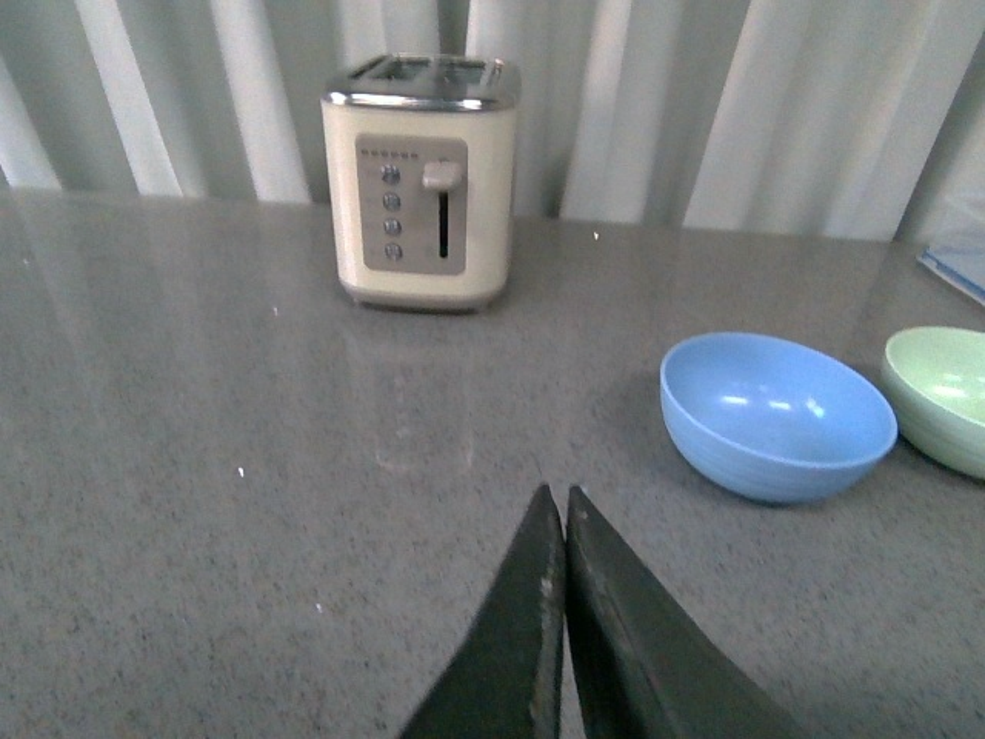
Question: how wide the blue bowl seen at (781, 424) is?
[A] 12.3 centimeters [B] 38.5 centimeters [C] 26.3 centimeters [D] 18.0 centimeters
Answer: A

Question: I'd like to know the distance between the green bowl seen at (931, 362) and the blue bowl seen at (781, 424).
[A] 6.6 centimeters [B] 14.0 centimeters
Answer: B

